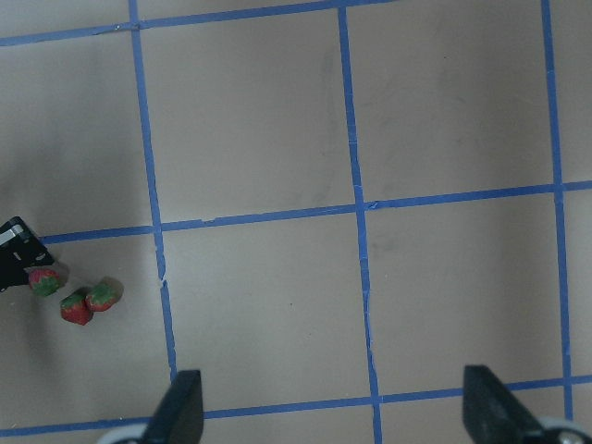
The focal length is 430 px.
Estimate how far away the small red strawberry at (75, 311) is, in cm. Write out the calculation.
Physical span ≈ 3.7 cm
Edges: (68, 296), (81, 325)
Span in pixels = √((81 - 68)² + (325 - 296)²) = 32 px
Distance from the camera = focal length · physical span / span in pixels = 430 · 3.7 / 32 = 49.7 cm
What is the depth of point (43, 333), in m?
0.524
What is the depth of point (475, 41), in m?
0.496
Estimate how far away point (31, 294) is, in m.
0.521
